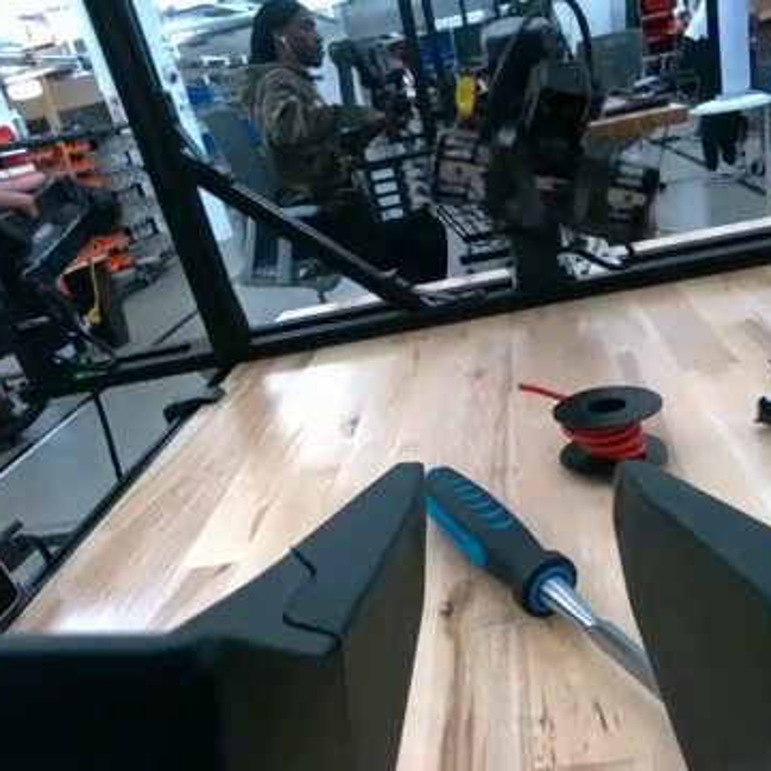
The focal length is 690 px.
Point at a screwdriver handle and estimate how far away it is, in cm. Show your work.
Position in the image: (485, 532)
Endpoints: (472, 561), (512, 516)
Size in the image = √((512 - 472)² + (561 - 516)²) = 60 px
Physical size ≈ 3.1 cm
Depth = focal length · physical size / size in the image = 690 · 3.1 / 60 = 35.6 cm
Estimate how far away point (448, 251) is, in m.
2.532
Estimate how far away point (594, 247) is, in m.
0.764
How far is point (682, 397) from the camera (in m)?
0.499
